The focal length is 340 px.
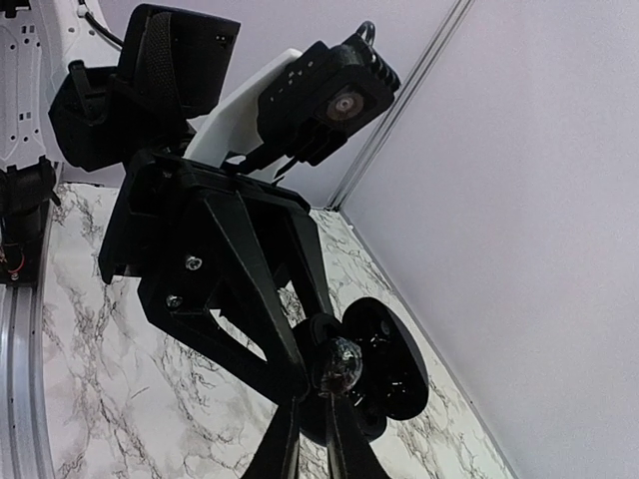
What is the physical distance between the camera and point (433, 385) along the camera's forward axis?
0.604m

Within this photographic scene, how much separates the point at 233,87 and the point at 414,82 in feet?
1.572

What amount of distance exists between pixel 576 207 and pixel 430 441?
0.497m

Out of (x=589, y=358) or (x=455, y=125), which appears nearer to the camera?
(x=589, y=358)

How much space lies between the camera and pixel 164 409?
14.00 inches

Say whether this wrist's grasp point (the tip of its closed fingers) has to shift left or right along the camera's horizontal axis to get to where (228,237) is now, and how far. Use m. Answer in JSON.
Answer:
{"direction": "left", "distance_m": 0.030}

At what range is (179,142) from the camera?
178mm

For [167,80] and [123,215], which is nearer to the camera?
[123,215]

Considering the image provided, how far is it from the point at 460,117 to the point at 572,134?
271 mm

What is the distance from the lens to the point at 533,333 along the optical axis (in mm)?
552

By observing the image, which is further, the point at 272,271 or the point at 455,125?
the point at 455,125

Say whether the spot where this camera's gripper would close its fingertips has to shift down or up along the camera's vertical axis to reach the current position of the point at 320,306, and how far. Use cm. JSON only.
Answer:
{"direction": "up", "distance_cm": 2.4}

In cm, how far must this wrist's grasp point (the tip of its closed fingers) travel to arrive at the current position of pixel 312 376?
1.5

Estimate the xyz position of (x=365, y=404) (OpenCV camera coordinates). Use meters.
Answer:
(0.019, 0.056, 0.105)

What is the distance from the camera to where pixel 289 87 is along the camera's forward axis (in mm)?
118

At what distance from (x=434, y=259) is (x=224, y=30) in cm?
70.0

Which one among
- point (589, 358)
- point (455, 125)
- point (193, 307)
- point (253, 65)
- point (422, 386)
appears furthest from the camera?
point (455, 125)

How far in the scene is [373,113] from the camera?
0.130m

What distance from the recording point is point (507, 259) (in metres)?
0.614

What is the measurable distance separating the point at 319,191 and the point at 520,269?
0.593 m

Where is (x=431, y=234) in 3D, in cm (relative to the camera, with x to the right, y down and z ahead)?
(28.1, -0.8, 76.6)

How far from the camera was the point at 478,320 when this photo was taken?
652mm

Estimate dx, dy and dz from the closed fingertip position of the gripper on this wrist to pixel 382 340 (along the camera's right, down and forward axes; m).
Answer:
(0.025, -0.014, 0.025)

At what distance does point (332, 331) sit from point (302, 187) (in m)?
0.850

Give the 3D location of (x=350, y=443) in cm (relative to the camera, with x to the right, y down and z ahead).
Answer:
(0.9, 4.6, 6.7)

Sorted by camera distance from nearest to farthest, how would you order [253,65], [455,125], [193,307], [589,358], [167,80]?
[193,307]
[167,80]
[589,358]
[253,65]
[455,125]

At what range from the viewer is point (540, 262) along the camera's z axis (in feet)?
1.830
